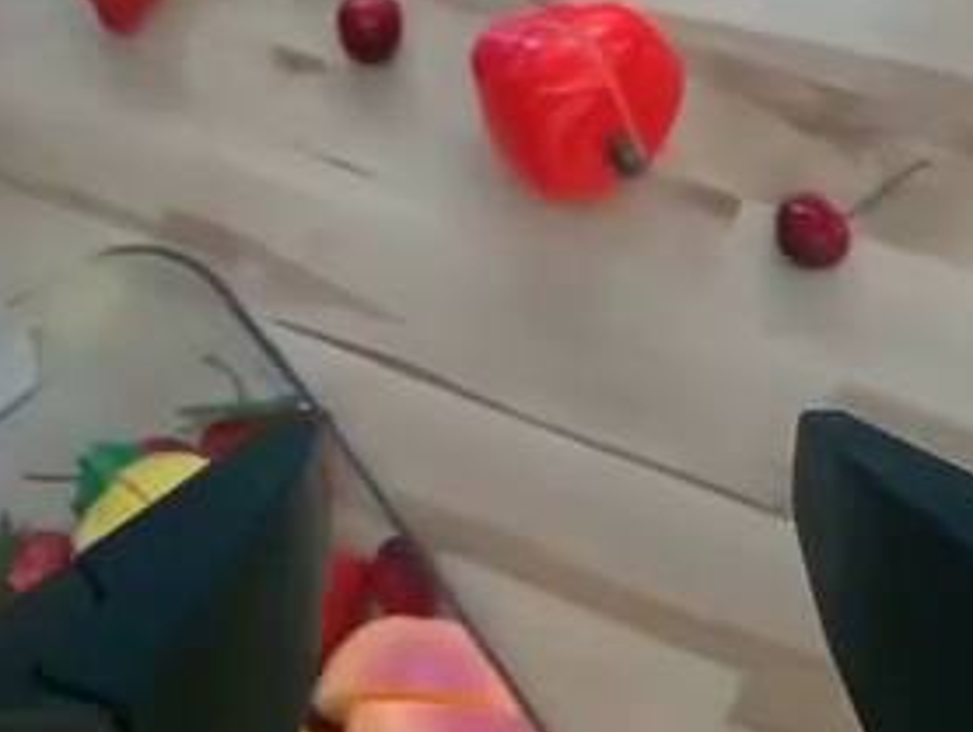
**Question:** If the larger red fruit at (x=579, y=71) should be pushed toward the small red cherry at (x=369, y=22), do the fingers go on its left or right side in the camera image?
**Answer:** Right

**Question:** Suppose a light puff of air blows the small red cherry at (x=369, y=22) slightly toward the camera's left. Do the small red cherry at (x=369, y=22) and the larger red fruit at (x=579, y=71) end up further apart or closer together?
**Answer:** Further apart

